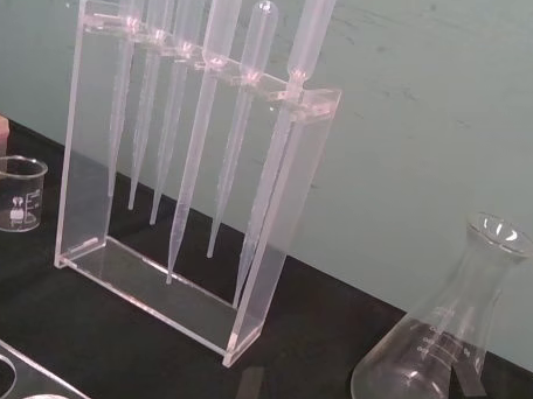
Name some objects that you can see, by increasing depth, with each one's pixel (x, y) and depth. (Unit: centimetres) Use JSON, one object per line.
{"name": "clear plastic pipette", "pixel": [261, 30], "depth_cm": 23.4}
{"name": "clear acrylic pipette stand", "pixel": [84, 244], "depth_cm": 34.8}

